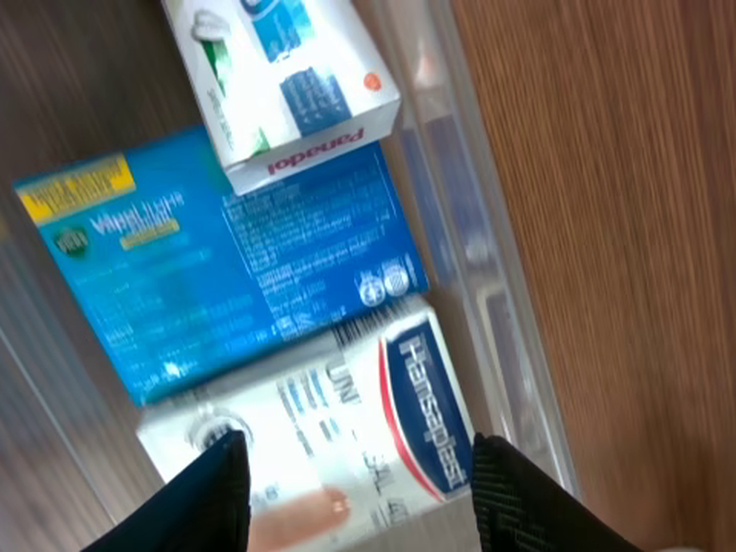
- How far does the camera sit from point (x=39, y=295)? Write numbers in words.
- one hundred ninety-three millimetres
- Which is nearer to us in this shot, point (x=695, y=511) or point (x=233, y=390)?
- point (x=233, y=390)
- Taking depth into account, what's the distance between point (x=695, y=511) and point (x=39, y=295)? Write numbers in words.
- three hundred thirty-nine millimetres
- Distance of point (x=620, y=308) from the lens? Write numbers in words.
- two hundred thirty-three millimetres
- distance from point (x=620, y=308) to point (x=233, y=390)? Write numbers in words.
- one hundred seventy-eight millimetres
